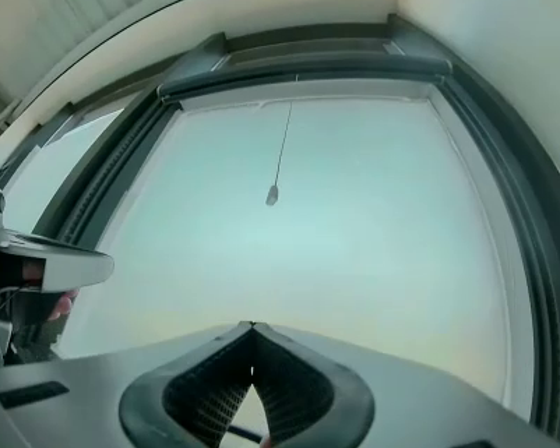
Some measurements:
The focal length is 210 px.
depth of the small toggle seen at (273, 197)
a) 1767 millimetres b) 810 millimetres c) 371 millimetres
c

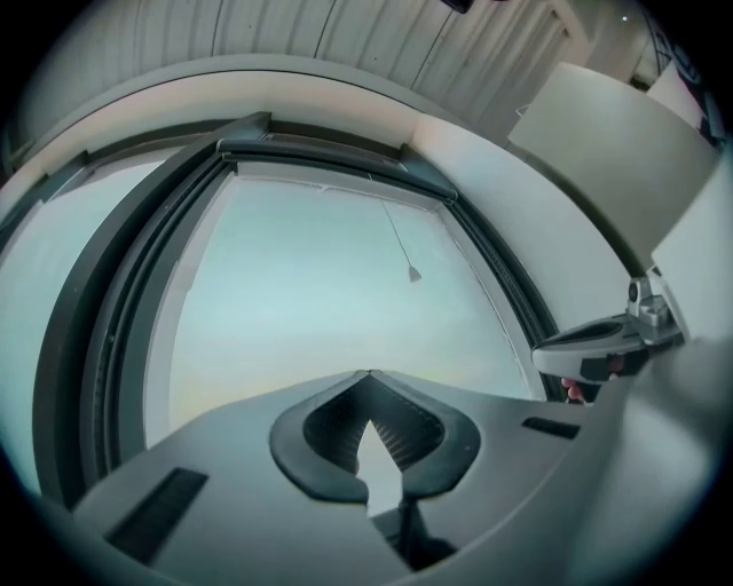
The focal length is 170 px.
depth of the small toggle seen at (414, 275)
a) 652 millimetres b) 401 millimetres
b

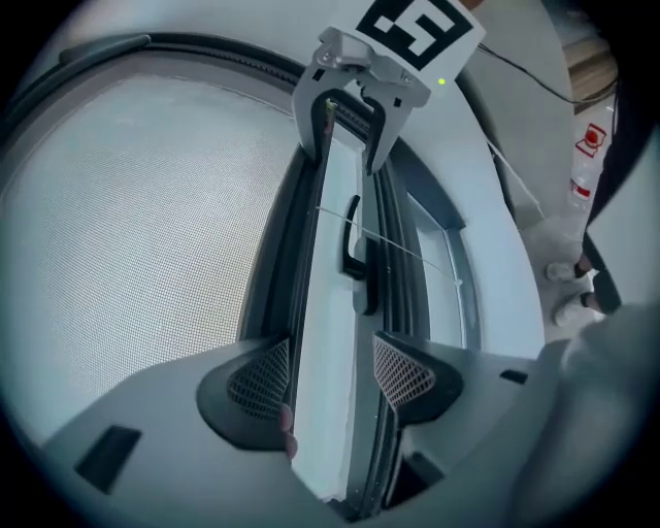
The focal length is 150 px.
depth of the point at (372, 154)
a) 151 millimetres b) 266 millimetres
a

